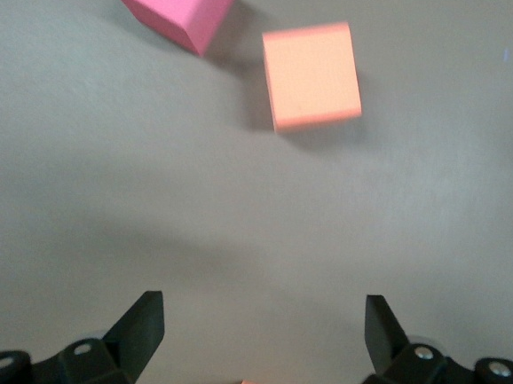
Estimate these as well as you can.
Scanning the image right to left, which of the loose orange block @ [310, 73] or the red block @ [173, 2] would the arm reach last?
The red block.
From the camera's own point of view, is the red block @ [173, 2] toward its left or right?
Left.
